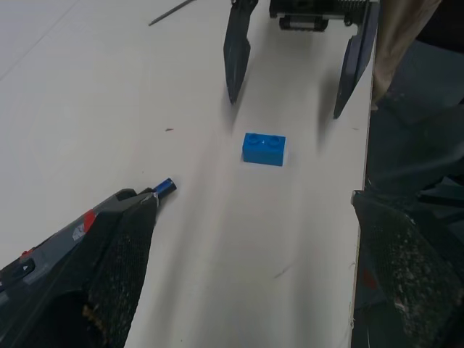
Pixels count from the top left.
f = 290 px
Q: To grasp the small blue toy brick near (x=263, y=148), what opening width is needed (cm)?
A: 3.1 cm
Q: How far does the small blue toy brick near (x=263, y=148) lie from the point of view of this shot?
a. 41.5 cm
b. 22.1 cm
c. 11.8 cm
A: b. 22.1 cm
